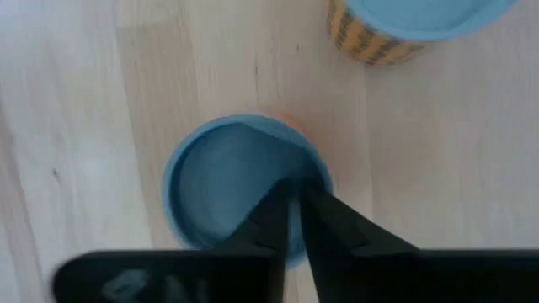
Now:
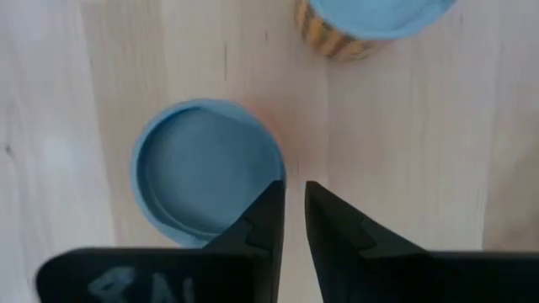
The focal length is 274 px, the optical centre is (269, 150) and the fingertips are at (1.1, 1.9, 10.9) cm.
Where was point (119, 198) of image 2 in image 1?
[154, 214]
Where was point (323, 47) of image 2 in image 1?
[362, 53]
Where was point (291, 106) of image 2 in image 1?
[329, 116]
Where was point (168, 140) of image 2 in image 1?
[202, 158]
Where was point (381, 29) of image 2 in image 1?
[428, 29]
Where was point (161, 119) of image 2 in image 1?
[194, 138]
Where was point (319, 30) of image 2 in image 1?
[359, 36]
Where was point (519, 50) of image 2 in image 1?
out of view
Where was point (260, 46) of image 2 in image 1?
[293, 58]
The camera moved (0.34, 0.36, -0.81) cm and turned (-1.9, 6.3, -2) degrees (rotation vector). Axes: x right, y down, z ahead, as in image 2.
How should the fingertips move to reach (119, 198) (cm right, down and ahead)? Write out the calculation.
In image 1: (154, 214)
Lens distortion: small
Corrected for the turn = (154, 214) rotated by (1.9, -6.3, 2) degrees = (116, 203)
Parallax in y = 203 - 198 = 5 px, too small to triangulate
Estimated depth ≈ 17.6 cm
Right of the camera = (x - centre x) · depth / focal length = (119 - 269) · 17.6 / 274 = -9.6 cm
Down from the camera = (y - centre y) · depth / focal length = (198 - 150) · 17.6 / 274 = 3.1 cm
From the fingertips = (right, down, depth) - fingertips = (-9.6, 3.1, 17.6) - (1.1, 1.9, 10.9) = (-10.7, 1.2, 6.7) cm
If I closed now, would that point be between the fingertips? no
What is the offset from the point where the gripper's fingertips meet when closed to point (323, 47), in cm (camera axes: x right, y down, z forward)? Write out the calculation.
In image 1: (362, 53)
Lens distortion: small
Corrected for the turn = (362, 53) rotated by (1.9, -6.3, 2) degrees = (334, 49)
Parallax in x = 334 - 323 = 11 px
Pixels from centre = 334 - 269 = 65 px
Depth = (focal length · move right - pixels from centre · move ahead) / parallax = (274 · 0.34 - 65 · (-0.81)) / 11 = (93.16 - (-52.65)) / 11 = 145.81 / 11 = 13.3 cm
Right of the camera = (x - centre x) · depth / focal length = (323 - 269) · 13.3 / 274 = 2.6 cm
Down from the camera = (y - centre y) · depth / focal length = (47 - 150) · 13.3 / 274 = -5.0 cm
From the fingertips = (right, down, depth) - fingertips = (2.6, -5.0, 13.3) - (1.1, 1.9, 10.9) = (1.5, -6.9, 2.4) cm
If I closed now, would that point be between the fingertips? no
